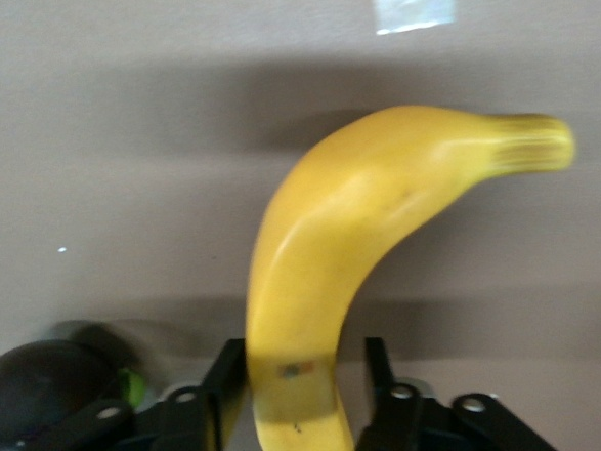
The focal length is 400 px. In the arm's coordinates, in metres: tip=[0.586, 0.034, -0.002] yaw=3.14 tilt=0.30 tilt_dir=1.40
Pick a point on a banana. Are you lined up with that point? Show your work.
Banana: at (385, 173)
Where the gripper would land: (305, 359)
Offset right in the picture ≈ 0.027 m
Offset up in the picture ≈ 0.088 m
Picture right, in the arm's axes = (cos(yaw), sin(yaw)) = (cos(3.14), sin(3.14)) = (-1.000, 0.002)
Picture up, in the arm's axes = (-sin(yaw), cos(yaw)) = (-0.002, -1.000)
Move = offset right * picture right + offset up * picture up = 0.027 * (-1.000, 0.002) + 0.088 * (-0.002, -1.000) = (-0.027, -0.088) m
New position = tip + move = (0.586, 0.034) + (-0.027, -0.088) = (0.559, -0.054) m
Distance to move = sqrt((-0.027)^2 + (-0.088)^2) = 0.092 m
Lined up (within 0.02 m)? 0.092 >= 0.02, so no
